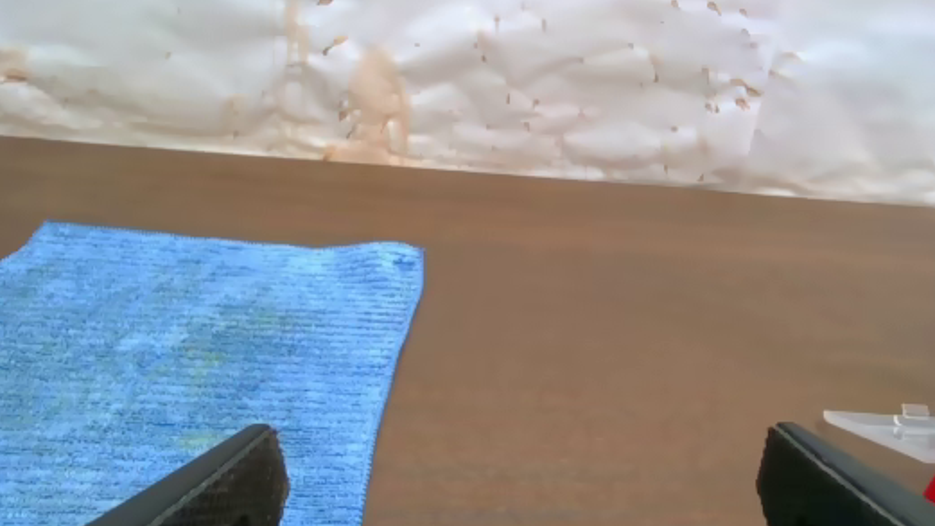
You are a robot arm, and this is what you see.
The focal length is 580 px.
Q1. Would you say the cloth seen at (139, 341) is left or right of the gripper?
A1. left

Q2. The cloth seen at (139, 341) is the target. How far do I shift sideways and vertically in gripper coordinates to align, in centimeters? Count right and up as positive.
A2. [-24, -13]

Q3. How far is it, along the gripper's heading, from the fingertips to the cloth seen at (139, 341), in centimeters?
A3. 20

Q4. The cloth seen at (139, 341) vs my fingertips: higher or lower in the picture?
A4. higher

